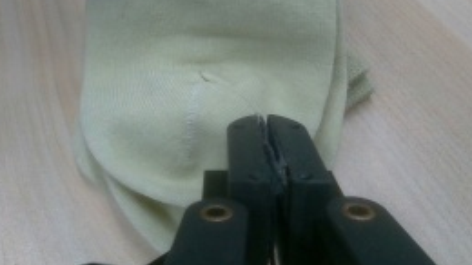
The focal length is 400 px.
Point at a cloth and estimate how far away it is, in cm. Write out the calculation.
Pixel: (215, 49)
Edges: (80, 103), (337, 40)
Apparent span = sqrt((337 - 80)^2 + (103 - 40)^2) = 265 px
True span: about 6.9 cm
Depth = focal length * true span / apparent span = 400 * 6.9 / 265 = 10.4 cm
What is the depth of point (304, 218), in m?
0.070
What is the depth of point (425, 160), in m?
0.124
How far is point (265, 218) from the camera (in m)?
0.071
